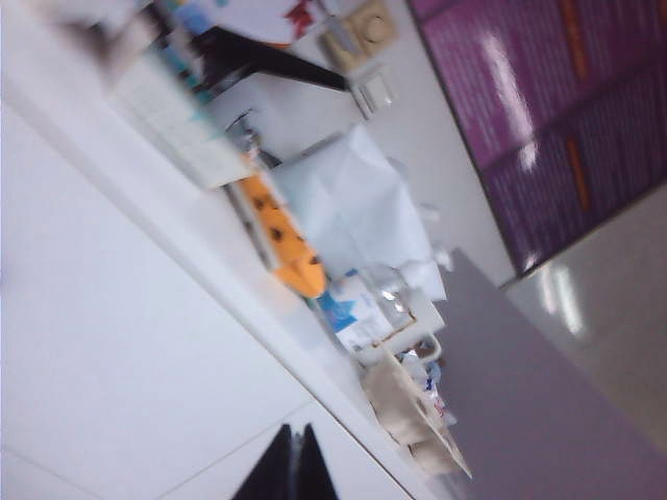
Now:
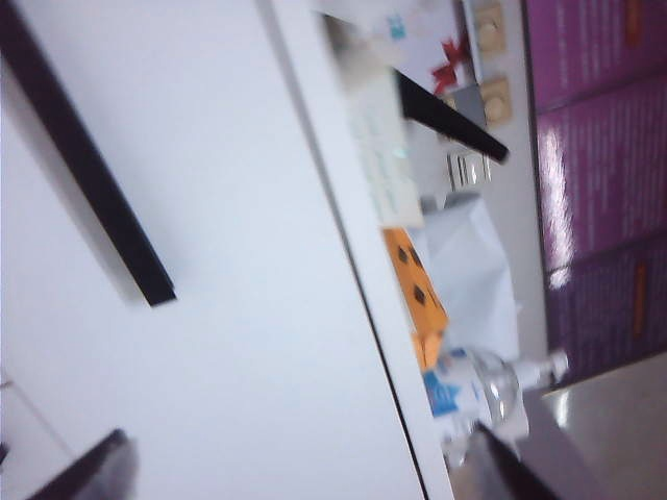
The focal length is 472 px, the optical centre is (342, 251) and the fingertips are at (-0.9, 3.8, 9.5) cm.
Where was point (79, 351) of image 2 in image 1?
out of view
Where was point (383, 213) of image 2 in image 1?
[205, 175]
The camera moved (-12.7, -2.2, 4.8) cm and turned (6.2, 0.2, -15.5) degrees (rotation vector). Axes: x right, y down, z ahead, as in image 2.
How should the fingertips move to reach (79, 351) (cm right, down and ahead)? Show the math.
Same point in image 1: out of view, so can't triangulate
Depth by eye ≈ 24.9 cm
Right of the camera ≈ -13.7 cm
Down from the camera ≈ 5.3 cm
From the fingertips = (right, down, depth) − fingertips = (-13.7, 5.3, 24.9) − (-0.9, 3.8, 9.5) = (-12.8, 1.5, 15.4) cm
Would closing now pinch that exact spot? no
